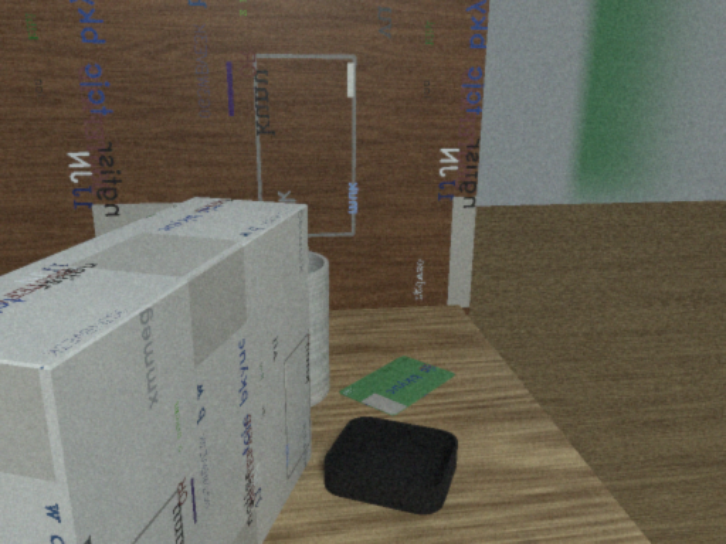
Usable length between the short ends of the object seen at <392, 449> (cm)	7.0
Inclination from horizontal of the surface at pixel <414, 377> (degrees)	0
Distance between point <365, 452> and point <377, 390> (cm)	8.6
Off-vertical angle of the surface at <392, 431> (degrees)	0
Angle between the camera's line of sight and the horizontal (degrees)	18
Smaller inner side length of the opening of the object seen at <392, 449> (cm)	6.2
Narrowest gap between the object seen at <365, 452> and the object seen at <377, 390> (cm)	3.3
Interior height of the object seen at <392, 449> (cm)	1.5
